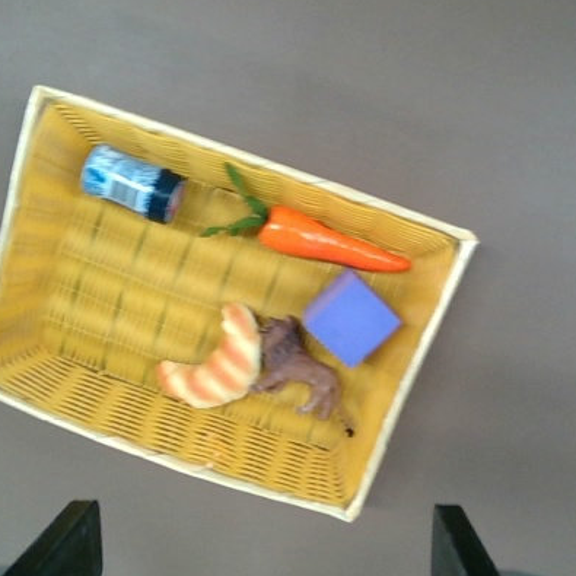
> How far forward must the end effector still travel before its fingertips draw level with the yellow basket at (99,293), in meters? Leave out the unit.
0.396
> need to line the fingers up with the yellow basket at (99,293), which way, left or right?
left
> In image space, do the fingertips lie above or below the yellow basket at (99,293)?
below
